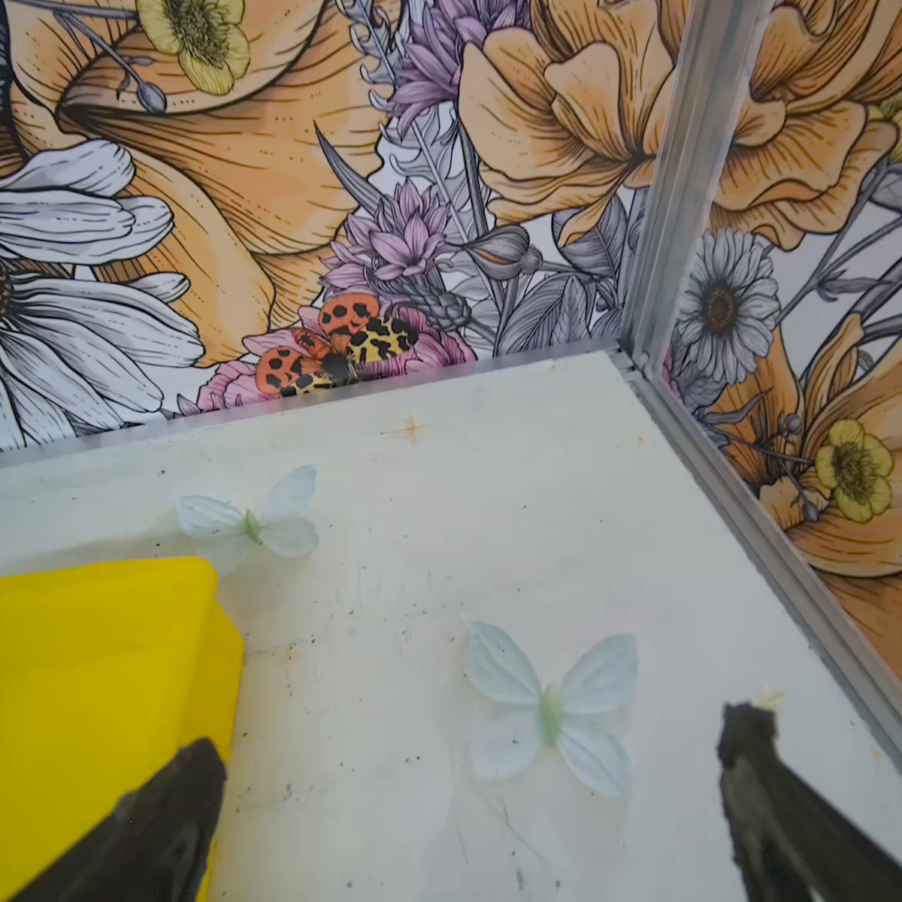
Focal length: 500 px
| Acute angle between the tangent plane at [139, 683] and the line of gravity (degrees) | 85 degrees |
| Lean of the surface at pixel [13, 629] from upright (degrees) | 1 degree |
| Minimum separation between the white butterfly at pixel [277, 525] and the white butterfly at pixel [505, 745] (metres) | 0.128 m |
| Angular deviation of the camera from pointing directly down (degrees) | 45 degrees |
